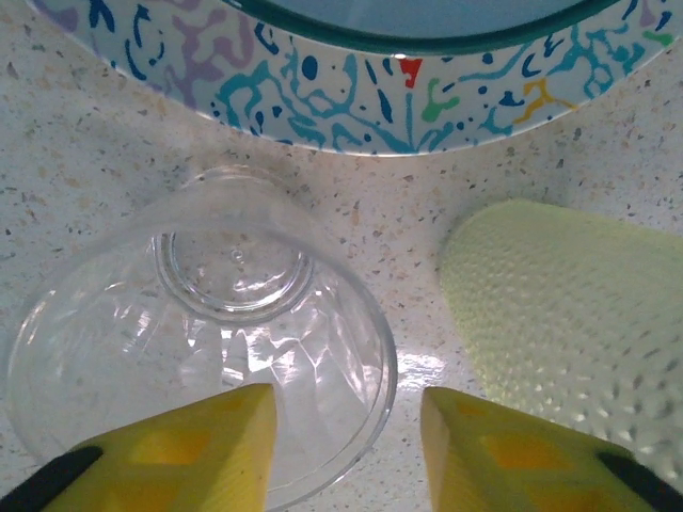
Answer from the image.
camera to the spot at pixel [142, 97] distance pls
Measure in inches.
~5.0in

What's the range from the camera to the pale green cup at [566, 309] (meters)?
~0.095m

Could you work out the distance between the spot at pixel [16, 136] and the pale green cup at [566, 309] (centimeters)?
~16.1cm

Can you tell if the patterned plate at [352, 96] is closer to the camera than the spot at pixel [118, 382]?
Yes

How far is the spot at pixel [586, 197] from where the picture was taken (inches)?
~6.5in

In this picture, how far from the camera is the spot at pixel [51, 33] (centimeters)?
~11.7cm

